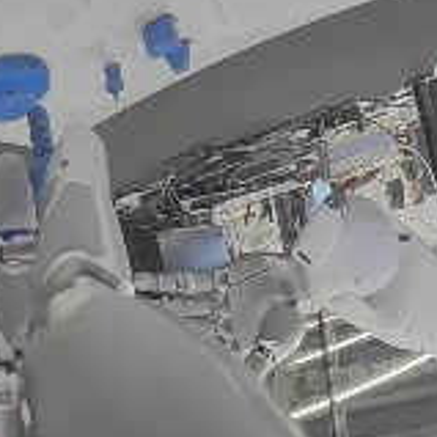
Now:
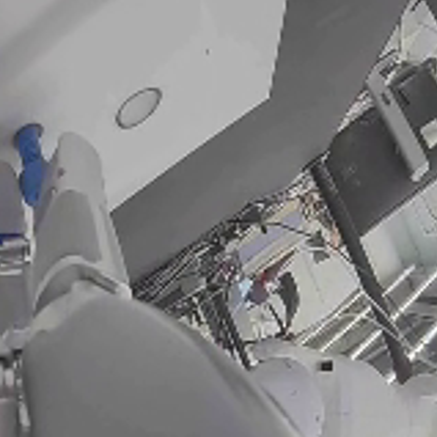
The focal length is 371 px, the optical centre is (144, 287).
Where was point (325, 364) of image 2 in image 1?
[403, 235]
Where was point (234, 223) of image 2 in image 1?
[335, 115]
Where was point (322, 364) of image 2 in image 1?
[401, 235]
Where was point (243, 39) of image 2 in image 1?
out of view
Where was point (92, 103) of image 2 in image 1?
out of view
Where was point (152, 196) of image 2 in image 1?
[295, 41]
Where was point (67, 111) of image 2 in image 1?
out of view
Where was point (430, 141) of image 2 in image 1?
out of view
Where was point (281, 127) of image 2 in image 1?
[401, 26]
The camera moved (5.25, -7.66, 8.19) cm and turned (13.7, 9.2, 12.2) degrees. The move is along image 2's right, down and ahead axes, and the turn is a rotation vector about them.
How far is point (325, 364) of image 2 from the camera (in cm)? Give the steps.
Same point in image 1: (403, 235)
Lens distortion: too large to triangulate
Estimated depth ≈ 33.5 cm
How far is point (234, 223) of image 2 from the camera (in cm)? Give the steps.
Same point in image 1: (335, 115)
Lens distortion: too large to triangulate
Estimated depth ≈ 64.7 cm
